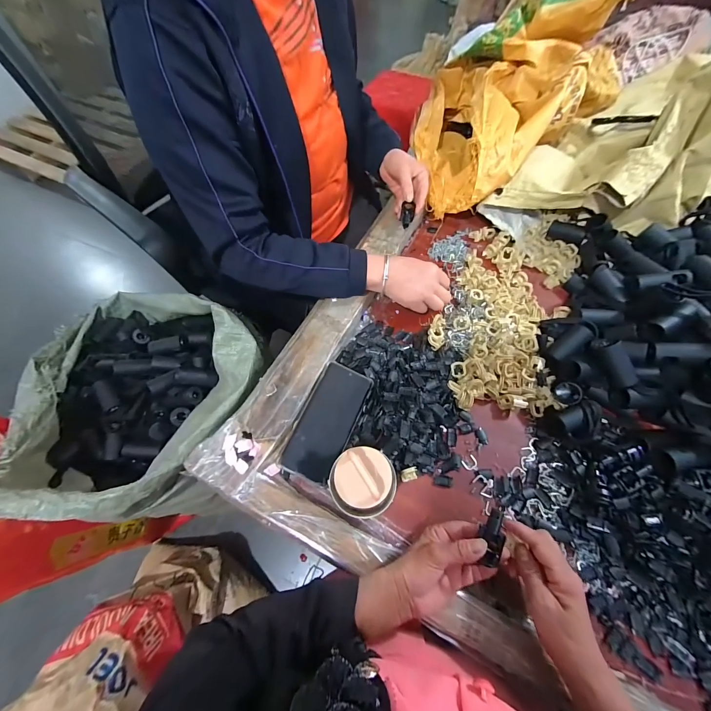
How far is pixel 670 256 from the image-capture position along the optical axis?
474 mm

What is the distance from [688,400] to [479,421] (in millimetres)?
263

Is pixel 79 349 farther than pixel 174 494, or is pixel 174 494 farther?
pixel 79 349

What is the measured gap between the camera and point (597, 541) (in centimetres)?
36.7

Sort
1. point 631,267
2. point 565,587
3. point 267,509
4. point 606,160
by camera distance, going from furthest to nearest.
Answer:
point 606,160 > point 631,267 > point 267,509 > point 565,587

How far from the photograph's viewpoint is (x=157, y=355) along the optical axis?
1.801 feet

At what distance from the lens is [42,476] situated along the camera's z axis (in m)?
0.493

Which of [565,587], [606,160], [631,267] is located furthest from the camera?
[606,160]

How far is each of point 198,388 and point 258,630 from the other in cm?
35.6

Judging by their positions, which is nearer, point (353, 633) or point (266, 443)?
point (353, 633)

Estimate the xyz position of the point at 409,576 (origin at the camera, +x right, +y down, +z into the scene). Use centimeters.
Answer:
(5.6, 22.7, 31.3)

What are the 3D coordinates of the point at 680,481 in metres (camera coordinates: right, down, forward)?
(0.385, 0.149, 0.362)

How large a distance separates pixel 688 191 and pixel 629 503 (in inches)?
19.55

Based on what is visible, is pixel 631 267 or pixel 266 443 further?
pixel 631 267

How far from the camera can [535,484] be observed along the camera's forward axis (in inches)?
16.09

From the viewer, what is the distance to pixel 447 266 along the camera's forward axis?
594mm

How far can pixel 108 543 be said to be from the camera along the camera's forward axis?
2.339 ft

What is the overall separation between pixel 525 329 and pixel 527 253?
199 millimetres

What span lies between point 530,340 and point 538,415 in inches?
4.56

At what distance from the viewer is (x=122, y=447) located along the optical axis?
523 mm

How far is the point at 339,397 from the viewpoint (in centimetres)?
45.0

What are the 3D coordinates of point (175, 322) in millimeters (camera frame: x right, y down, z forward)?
(-370, -69, 629)

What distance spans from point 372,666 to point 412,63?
1.979 m
